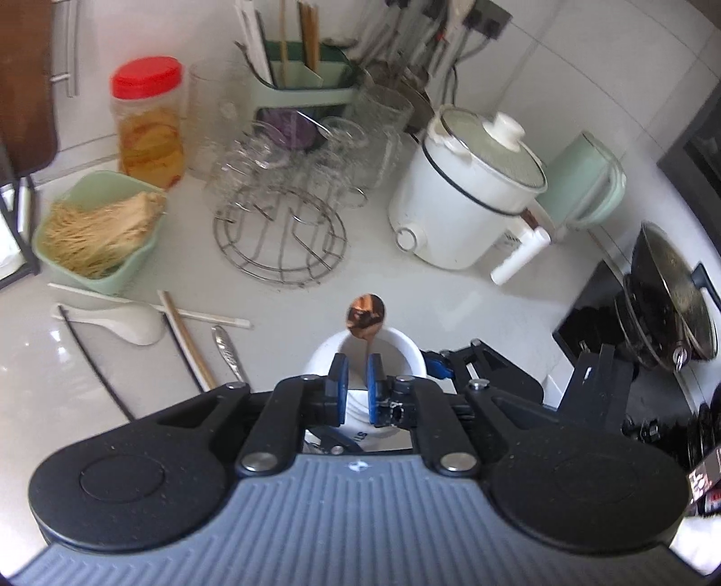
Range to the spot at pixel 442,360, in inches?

9.9 in

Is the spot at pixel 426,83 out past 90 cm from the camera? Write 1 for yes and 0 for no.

0

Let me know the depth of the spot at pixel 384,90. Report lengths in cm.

44.1 cm

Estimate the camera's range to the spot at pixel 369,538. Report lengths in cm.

4.2 cm

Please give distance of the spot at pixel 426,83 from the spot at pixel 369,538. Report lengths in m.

0.664 m

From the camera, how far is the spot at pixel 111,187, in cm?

30.7 cm

